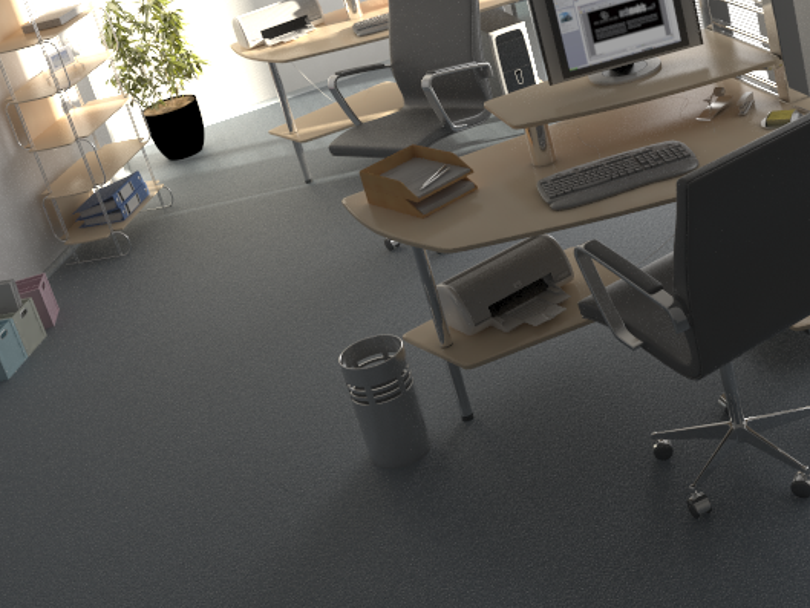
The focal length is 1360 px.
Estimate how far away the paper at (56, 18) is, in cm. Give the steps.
Endpoints: (22, 31), (80, 10)
Physical size ≈ 30.3 cm
Size in pixels = √((80 − 22)² + (31 − 10)²) = 62 px
Distance from the camera = focal length × physical size / size in pixels = 1360 × 30.3 / 62 = 664.6 cm
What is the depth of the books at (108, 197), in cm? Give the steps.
Endpoints: (76, 221), (143, 179)
Physical size ≈ 40.2 cm
Size in pixels = √((143 − 76)² + (221 − 179)²) = 79 px
Distance from the camera = focal length × physical size / size in pixels = 1360 × 40.2 / 79 = 692.1 cm
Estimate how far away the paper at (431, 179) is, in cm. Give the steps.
Endpoints: (381, 174), (470, 169)
Physical size ≈ 28.5 cm
Size in pixels = √((470 − 381)² + (174 − 169)²) = 89 px
Distance from the camera = focal length × physical size / size in pixels = 1360 × 28.5 / 89 = 435.5 cm
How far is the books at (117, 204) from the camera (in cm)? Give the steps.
Endpoints: (78, 223), (146, 184)
Physical size ≈ 39.7 cm
Size in pixels = √((146 − 78)² + (223 − 184)²) = 78 px
Distance from the camera = focal length × physical size / size in pixels = 1360 × 39.7 / 78 = 692.2 cm
